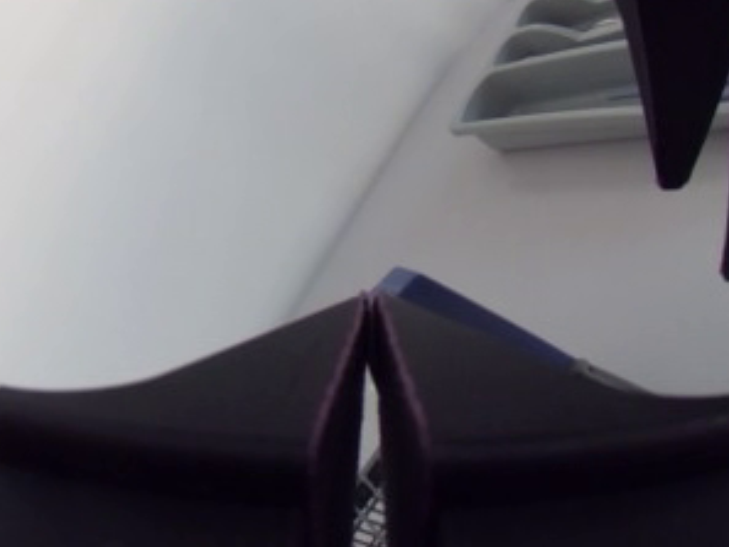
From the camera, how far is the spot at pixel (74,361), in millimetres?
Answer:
About 651 mm.
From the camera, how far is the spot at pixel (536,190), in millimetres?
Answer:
About 502 mm.
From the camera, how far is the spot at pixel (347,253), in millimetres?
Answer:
About 745 mm.
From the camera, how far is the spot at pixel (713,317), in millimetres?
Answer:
About 291 mm.
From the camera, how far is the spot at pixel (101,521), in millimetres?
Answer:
About 42 mm.
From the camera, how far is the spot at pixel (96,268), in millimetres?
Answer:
About 656 mm.
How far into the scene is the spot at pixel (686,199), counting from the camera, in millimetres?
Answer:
About 351 mm.
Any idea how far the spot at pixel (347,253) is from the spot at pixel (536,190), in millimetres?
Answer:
About 309 mm.
